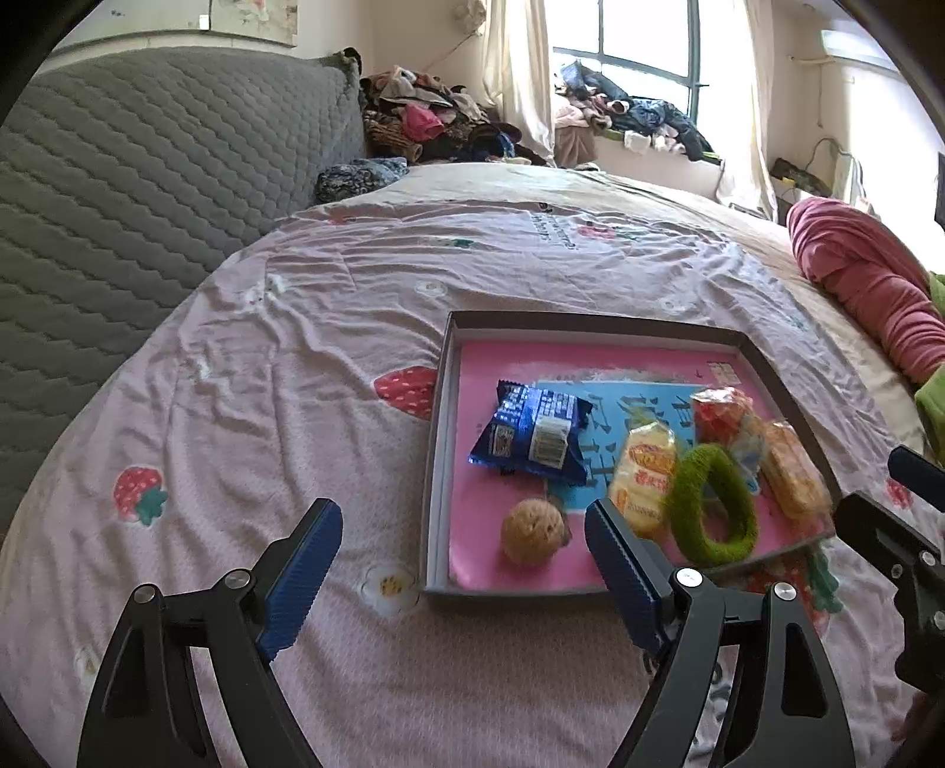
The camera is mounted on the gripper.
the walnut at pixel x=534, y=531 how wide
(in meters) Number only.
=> 0.036
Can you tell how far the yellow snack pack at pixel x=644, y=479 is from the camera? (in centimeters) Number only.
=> 18.7
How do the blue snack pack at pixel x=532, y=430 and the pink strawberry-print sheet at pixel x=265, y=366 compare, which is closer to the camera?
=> blue snack pack
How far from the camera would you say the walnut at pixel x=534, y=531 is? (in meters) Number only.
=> 0.171
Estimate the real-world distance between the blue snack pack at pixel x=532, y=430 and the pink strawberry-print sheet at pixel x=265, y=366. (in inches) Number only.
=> 9.7
